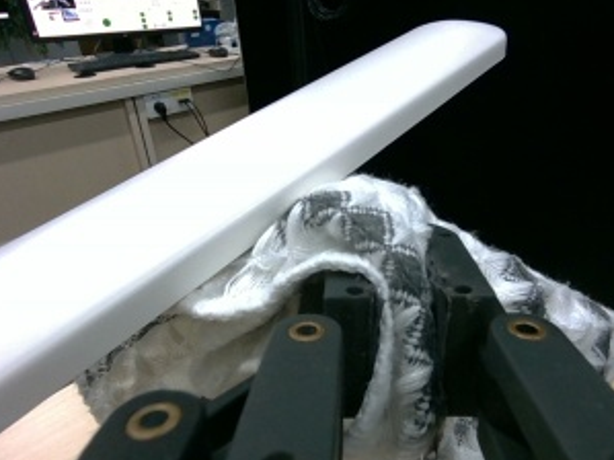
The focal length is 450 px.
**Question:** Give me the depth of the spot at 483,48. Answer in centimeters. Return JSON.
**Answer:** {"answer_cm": 15.2}

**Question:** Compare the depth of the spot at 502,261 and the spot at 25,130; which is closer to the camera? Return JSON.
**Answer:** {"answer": "spot at 502,261"}

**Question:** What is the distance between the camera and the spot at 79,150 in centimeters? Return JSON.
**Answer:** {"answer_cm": 150.1}

